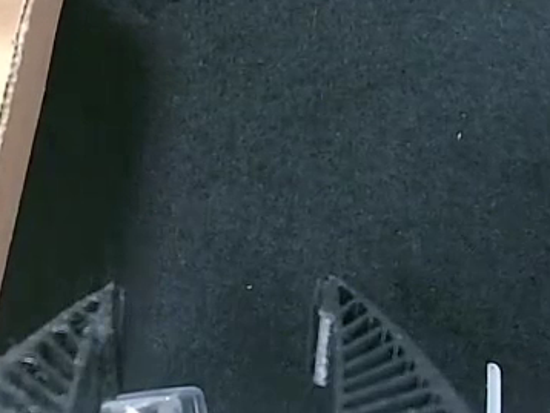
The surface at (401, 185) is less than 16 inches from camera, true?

Yes

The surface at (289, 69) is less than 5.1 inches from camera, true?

No

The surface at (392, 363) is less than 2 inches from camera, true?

No

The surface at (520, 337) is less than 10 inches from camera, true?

Yes

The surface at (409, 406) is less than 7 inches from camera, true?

Yes

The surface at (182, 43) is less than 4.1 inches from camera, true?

No

